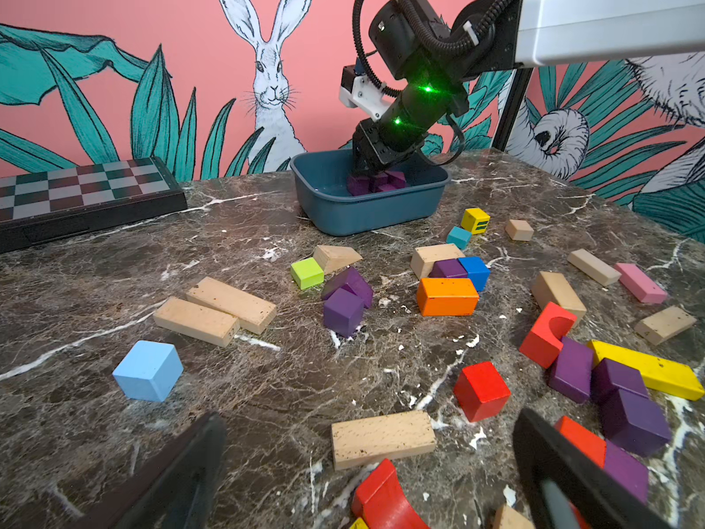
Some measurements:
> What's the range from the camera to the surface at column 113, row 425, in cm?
~22.5 cm
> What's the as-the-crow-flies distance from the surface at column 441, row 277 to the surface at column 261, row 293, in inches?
~8.1 in
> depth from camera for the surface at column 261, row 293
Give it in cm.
~33.4 cm
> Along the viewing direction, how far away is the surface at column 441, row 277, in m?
~0.345 m
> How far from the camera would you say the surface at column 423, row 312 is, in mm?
~322 mm
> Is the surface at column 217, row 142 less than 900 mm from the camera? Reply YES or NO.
YES
